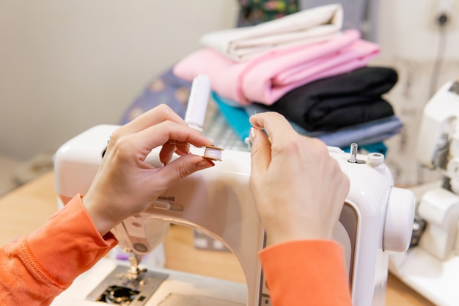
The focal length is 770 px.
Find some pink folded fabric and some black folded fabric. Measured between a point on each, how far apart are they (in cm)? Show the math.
Pink folded fabric: pixel (277, 68), depth ≈ 101.9 cm
Black folded fabric: pixel (339, 99), depth ≈ 103.6 cm
Difference in the image plane ≈ 9.4 cm
Depth difference = 103.6 − 101.9 = 1.7 cm
Total distance = √(difference in the image plane² + depth difference²) = √(9.4² + 1.7²) = 9.6 cm
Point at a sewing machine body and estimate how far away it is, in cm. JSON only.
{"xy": [241, 222], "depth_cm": 78.2}
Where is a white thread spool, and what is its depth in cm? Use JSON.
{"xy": [198, 102], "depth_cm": 85.2}
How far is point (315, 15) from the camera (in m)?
1.086
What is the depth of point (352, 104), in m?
1.048
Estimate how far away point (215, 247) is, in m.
1.033
